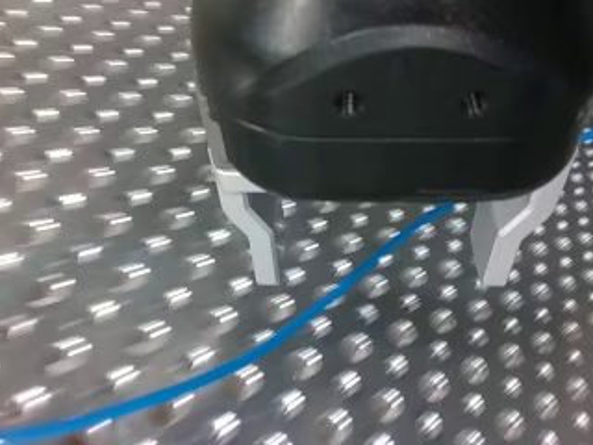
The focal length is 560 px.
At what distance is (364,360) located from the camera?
6.78 inches

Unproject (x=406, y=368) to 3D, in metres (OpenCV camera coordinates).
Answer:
(0.035, 0.046, 0.176)

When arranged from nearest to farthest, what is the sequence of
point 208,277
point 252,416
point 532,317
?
point 252,416 < point 208,277 < point 532,317

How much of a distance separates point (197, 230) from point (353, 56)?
11.9 cm

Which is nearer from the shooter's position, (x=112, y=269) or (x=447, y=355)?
(x=112, y=269)

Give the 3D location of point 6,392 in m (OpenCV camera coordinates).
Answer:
(-0.065, 0.038, 0.131)

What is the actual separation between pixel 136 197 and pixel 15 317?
0.180 ft

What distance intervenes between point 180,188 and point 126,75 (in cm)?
6.2

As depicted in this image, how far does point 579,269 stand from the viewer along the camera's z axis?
0.826 feet

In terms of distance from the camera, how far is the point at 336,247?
20.3 cm

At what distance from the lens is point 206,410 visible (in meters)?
0.144

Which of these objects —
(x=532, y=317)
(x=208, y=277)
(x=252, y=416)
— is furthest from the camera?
(x=532, y=317)

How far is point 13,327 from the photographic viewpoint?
0.467 ft

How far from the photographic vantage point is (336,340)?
174mm

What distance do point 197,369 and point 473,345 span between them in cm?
9.8

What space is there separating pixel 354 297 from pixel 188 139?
86mm

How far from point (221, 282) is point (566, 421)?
0.125 m

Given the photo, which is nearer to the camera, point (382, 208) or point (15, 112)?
point (15, 112)

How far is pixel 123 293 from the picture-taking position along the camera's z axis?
159mm

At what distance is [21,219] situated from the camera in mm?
165

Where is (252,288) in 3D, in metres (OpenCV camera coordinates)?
(-0.014, 0.021, 0.177)

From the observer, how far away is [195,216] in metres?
0.189

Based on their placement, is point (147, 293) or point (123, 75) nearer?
point (147, 293)
